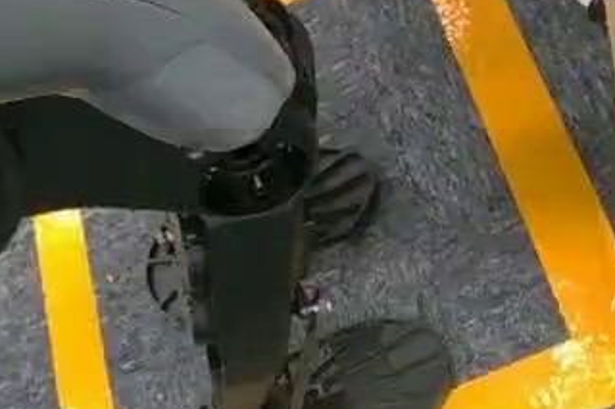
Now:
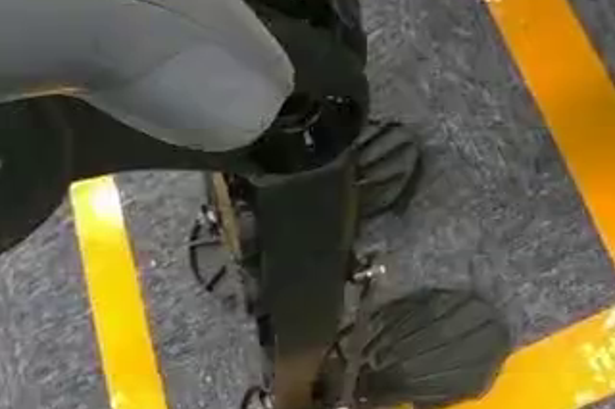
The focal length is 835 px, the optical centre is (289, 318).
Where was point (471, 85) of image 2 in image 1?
[431, 121]
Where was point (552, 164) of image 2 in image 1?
[504, 203]
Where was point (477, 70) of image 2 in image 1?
[437, 107]
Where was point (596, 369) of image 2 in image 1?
[536, 406]
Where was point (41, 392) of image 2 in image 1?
out of view
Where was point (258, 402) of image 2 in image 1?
out of view
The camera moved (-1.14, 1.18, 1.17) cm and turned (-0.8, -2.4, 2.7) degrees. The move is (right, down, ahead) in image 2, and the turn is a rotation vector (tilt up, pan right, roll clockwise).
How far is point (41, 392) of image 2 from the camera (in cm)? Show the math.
In image 1: out of view, so can't triangulate
Estimated depth ≈ 89.4 cm
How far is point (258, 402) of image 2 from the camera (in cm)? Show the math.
In image 1: out of view, so can't triangulate
Estimated depth ≈ 73.4 cm
